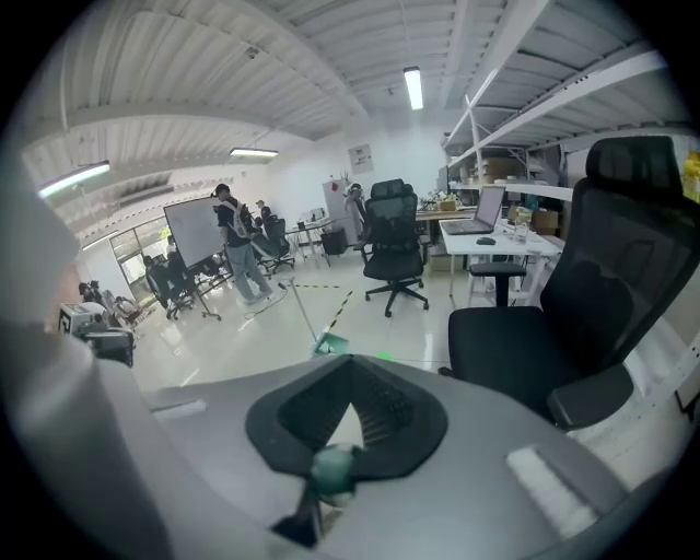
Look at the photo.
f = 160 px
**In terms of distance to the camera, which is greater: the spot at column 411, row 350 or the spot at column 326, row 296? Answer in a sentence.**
The spot at column 326, row 296 sits farther back.

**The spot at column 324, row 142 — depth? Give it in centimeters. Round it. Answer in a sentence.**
The spot at column 324, row 142 sits about 329 centimetres away.

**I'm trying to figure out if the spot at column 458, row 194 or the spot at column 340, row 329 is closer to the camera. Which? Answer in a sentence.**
The spot at column 340, row 329 sits closer.

